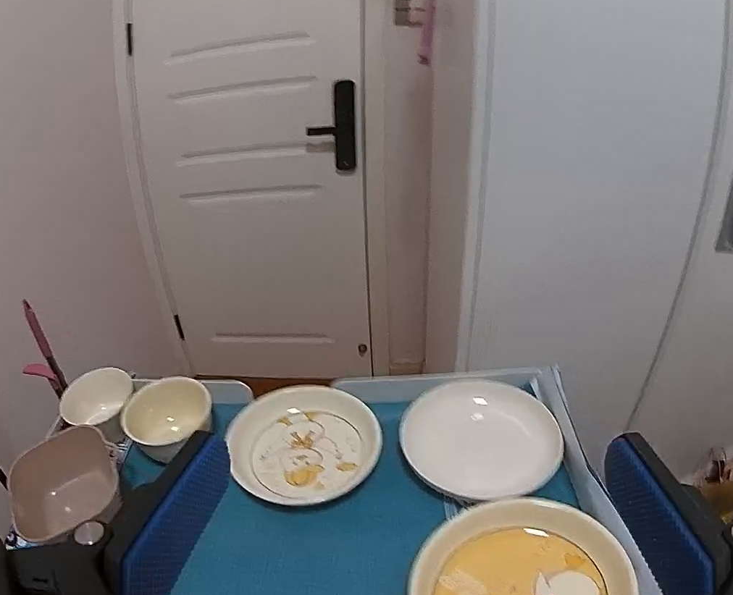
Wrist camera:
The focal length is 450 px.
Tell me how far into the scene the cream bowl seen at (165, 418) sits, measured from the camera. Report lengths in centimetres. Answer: 49.0 centimetres
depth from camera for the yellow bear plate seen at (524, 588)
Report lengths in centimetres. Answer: 30.6 centimetres
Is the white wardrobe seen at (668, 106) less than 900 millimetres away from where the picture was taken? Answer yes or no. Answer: Yes
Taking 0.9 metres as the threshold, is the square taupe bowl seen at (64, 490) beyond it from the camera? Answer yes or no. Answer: No
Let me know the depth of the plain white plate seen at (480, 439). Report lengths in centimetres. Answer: 46.9 centimetres
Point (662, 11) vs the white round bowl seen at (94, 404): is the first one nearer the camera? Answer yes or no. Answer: Yes
